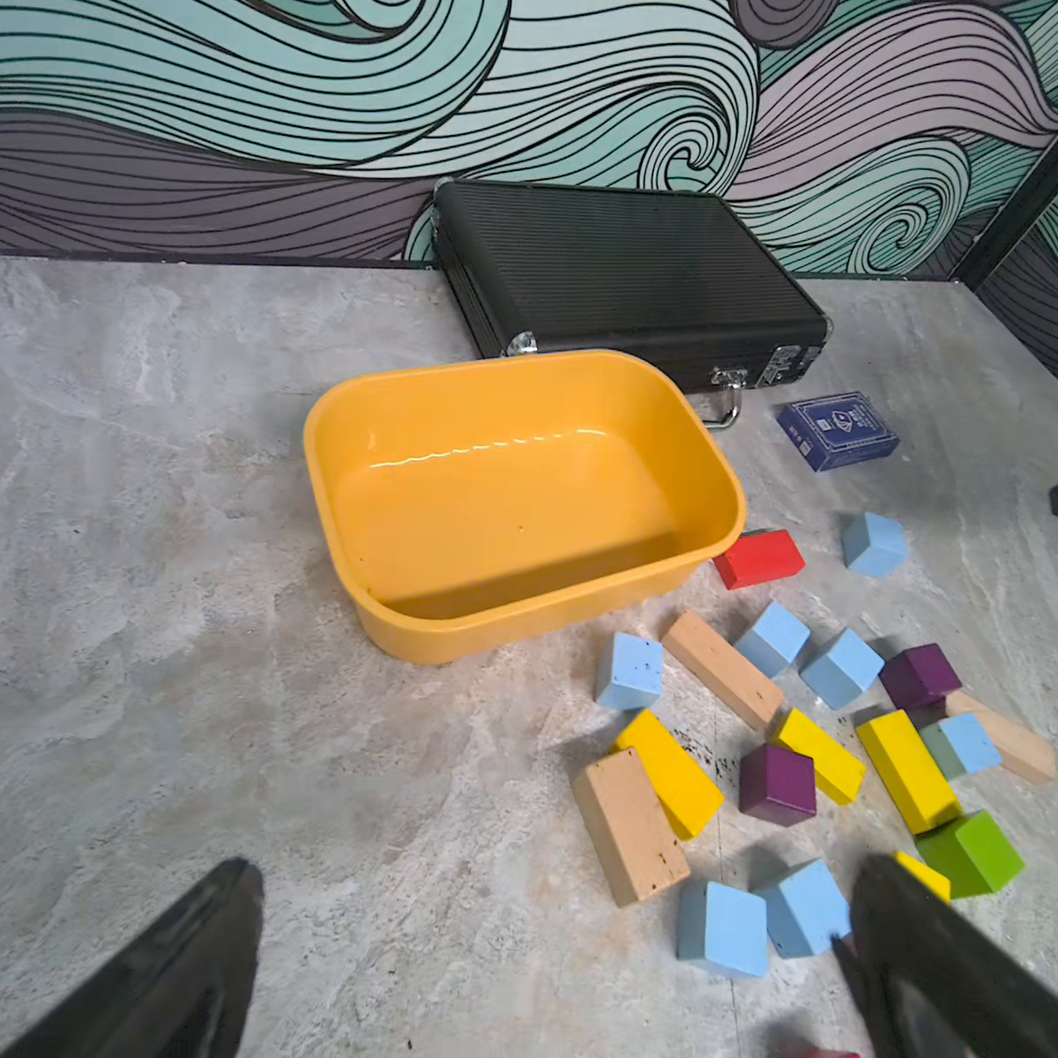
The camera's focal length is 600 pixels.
On which side should I place a label so it sits over the blue cube at x=721, y=916, left or right?
right

If a crop mistakenly cut the blue cube at x=721, y=916 out of the photo, which half was removed, right or left?
right

